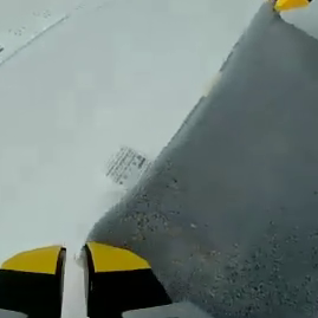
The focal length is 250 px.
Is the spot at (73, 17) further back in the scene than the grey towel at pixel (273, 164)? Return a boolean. True
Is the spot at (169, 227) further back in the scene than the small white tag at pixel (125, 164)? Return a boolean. False
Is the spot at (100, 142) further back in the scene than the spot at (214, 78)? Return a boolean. False
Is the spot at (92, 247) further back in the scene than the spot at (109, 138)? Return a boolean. False
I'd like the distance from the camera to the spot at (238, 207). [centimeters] Around 14.5 centimetres
